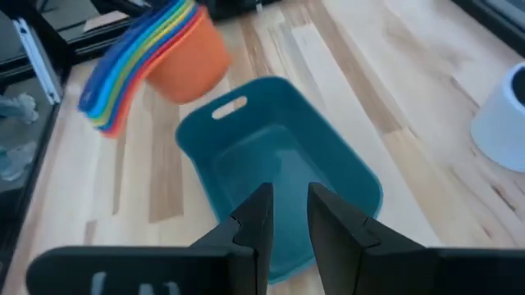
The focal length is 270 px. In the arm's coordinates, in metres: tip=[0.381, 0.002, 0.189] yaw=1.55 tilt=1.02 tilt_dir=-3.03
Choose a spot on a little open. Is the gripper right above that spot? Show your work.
Little open: at (291, 192)
Spot straight below the gripper: (318, 284)
Offset right in the picture: about -0.021 m
Offset up in the picture: about 0.098 m
Picture right, in the arm's axes = (cos(yaw), sin(yaw)) = (cos(1.55), sin(1.55)) = (0.021, 1.000)
Picture up, in the arm's axes = (-sin(yaw), cos(yaw)) = (-1.000, 0.021)
Move = offset right * picture right + offset up * picture up = -0.021 * (0.021, 1.000) + 0.098 * (-1.000, 0.021) = (-0.098, -0.019) m
Target = tip + move = (0.381, 0.002) + (-0.098, -0.019) = (0.283, -0.017) m
Length of the move = sqrt((-0.098)^2 + (-0.019)^2) = 0.100 m
Lined up (within 0.02 m)? 0.100 >= 0.02, so no
